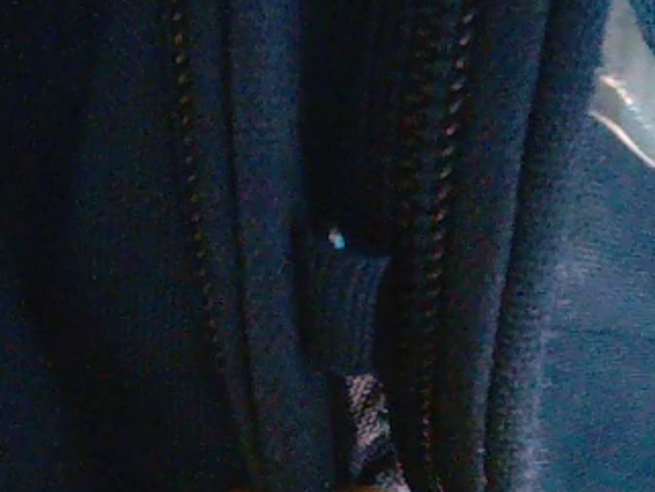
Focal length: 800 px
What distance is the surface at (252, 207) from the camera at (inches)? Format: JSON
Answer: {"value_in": 3}
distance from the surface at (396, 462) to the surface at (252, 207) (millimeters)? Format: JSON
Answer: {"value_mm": 36}
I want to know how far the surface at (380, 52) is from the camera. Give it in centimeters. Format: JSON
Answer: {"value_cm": 7}
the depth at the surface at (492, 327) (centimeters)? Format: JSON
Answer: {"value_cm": 8}
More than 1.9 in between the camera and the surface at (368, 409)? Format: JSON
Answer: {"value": true}
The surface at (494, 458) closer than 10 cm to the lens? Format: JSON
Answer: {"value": true}
